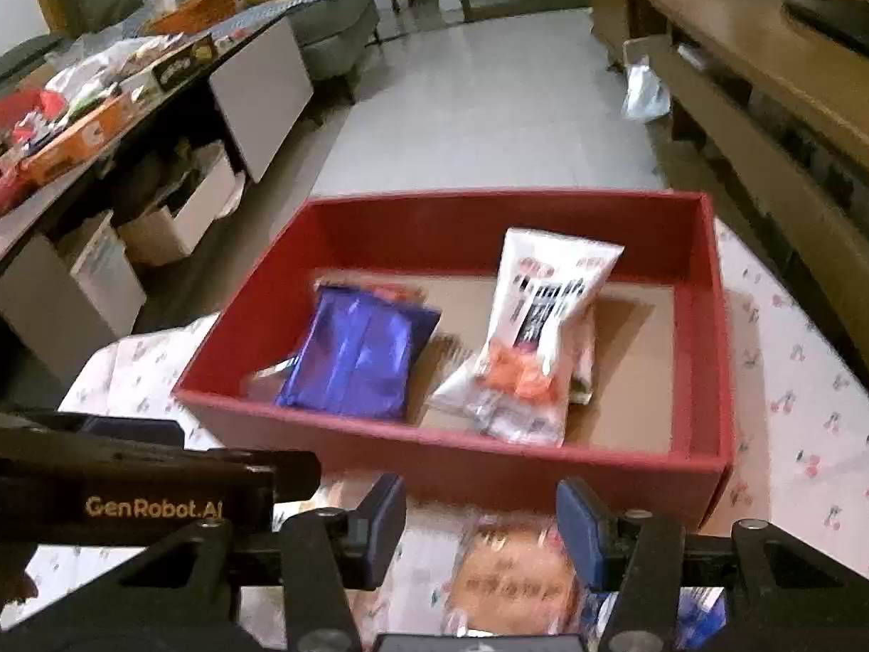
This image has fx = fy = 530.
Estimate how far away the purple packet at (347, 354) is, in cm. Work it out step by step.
Real size ≈ 6.4 cm
Edge pixels: (305, 339), (408, 376)
Size in pixels = √((408 - 305)² + (376 - 339)²) = 109 px
Distance = focal length · real size / size in pixels = 530 · 6.4 / 109 = 31.1 cm
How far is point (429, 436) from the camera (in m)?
0.215
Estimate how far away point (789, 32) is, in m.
0.384
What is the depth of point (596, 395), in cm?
29.2
